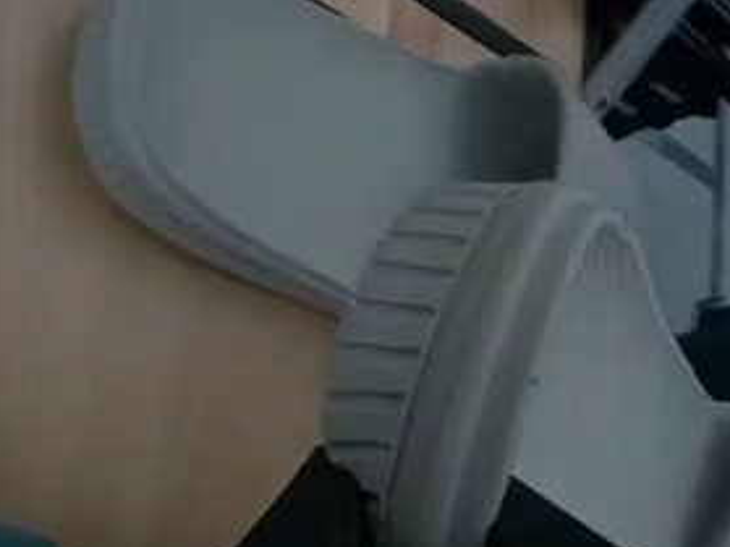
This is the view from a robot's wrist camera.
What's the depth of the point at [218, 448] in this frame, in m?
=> 0.236 m.
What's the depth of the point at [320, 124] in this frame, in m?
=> 0.252 m.
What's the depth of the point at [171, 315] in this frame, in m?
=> 0.232 m.
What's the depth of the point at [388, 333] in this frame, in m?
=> 0.097 m.
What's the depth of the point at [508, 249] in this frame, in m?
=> 0.099 m.
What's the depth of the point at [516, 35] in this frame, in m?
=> 0.618 m.
